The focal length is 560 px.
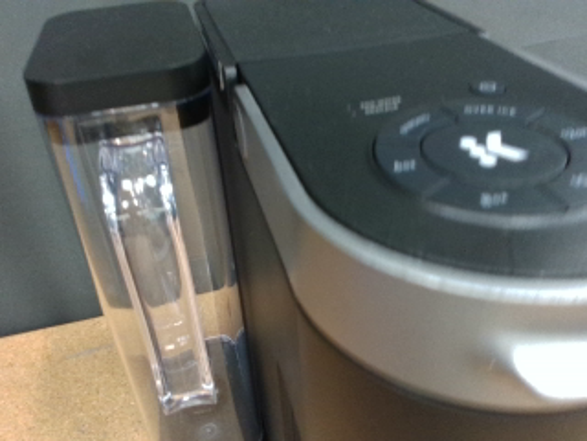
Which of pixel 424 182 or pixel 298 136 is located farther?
pixel 298 136

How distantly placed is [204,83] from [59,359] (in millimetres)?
365

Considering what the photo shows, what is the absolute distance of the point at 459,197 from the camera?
0.454 feet

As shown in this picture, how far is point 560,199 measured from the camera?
0.14m

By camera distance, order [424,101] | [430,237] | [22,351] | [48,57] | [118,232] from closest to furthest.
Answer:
[430,237]
[424,101]
[118,232]
[48,57]
[22,351]

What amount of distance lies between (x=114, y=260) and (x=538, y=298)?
0.21 meters

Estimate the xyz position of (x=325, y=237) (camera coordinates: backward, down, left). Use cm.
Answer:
(-13.0, 0.4, -0.5)

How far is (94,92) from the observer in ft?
0.76

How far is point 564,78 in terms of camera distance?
0.20m

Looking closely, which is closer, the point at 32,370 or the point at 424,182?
the point at 424,182

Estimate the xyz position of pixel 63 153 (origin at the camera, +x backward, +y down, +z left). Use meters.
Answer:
(-0.244, -0.029, 0.103)

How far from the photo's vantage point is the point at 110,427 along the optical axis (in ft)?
1.47

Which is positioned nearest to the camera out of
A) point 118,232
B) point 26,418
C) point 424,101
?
point 424,101

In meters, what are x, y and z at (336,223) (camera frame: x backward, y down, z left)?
(-0.133, 0.001, -0.008)

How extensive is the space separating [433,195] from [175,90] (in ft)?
0.46

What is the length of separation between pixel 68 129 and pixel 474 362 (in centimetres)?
19.1

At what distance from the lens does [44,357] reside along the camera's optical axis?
20.17 inches

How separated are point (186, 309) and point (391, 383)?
5.38 inches

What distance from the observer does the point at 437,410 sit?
0.13 metres

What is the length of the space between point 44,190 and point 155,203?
31.5 cm

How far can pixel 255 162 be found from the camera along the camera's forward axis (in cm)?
19.0

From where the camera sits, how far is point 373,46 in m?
0.24
